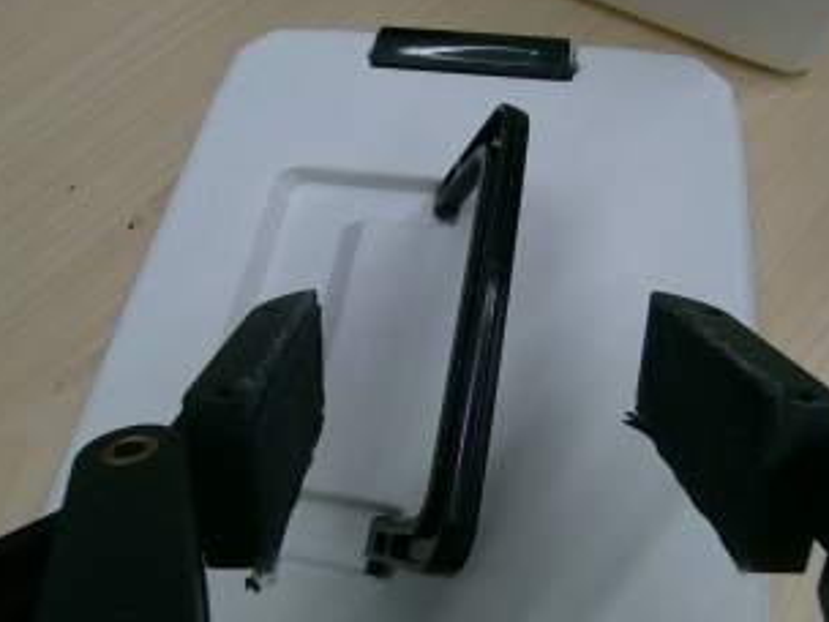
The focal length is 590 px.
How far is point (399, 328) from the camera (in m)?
0.16
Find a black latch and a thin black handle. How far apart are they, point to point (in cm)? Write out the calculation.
Black latch: pixel (473, 50), depth: about 19.7 cm
Thin black handle: pixel (473, 336), depth: about 11.3 cm
Gap across the image: about 9.0 cm
Depth gap = 19.7 - 11.3 = 8.4 cm
Straight-line distance = sqrt(gap across the image^2 + depth gap^2) = sqrt(9.0^2 + 8.4^2) = 12.3 cm
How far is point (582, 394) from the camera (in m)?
0.15
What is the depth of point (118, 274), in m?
0.21
